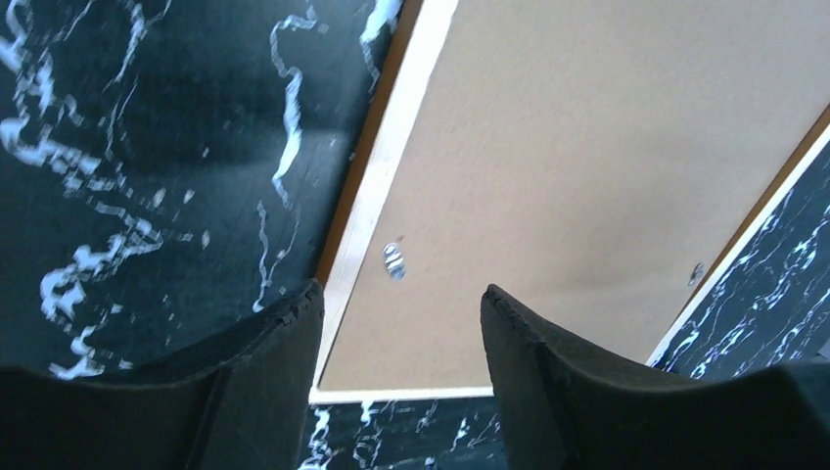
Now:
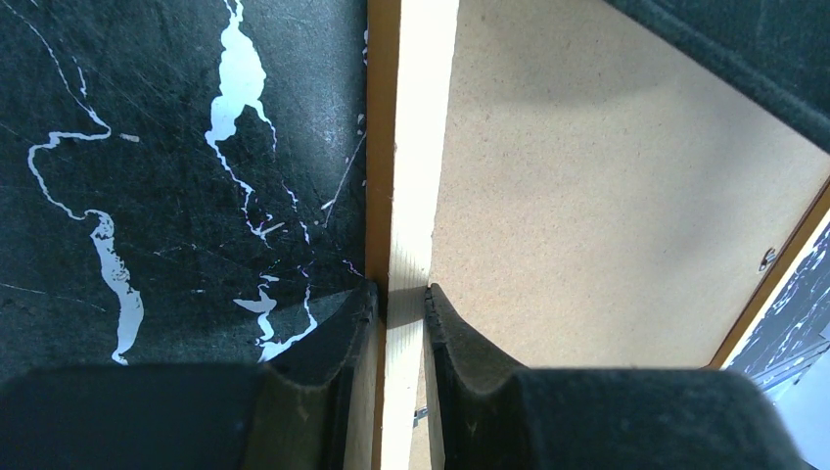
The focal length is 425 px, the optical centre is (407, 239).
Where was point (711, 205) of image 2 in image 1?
[696, 168]
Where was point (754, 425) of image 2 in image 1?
on the gripper
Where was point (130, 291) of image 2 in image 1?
[296, 131]
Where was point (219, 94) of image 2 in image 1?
[374, 11]
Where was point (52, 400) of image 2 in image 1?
on the gripper
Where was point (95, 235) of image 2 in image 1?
[289, 87]
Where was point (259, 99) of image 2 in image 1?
[395, 18]
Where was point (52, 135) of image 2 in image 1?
[287, 19]
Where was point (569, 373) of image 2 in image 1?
on the gripper
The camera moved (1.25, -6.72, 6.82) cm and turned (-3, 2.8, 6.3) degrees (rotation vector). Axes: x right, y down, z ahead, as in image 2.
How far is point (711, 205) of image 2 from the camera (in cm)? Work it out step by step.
Match in image 1: (696, 168)
Lens distortion: small
Corrected for the turn = (696, 168) rotated by (3, -2.8, -6.3) degrees = (659, 118)
Disparity in y = 118 − 205 = -87 px
Pixels from centre = 118 − 239 = -121 px
Depth = (focal length × move down − pixels from centre × move ahead) ÷ disparity = (425 × (-6.72) − (-121) × 6.82) ÷ (-87) = (-2856 − (-825.22)) ÷ (-87) = -2030.78 ÷ (-87) = 23.3 cm
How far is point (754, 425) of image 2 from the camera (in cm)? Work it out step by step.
Match in image 1: it moves with the camera, so can't triangulate
Estimated depth ≈ 3.1 cm
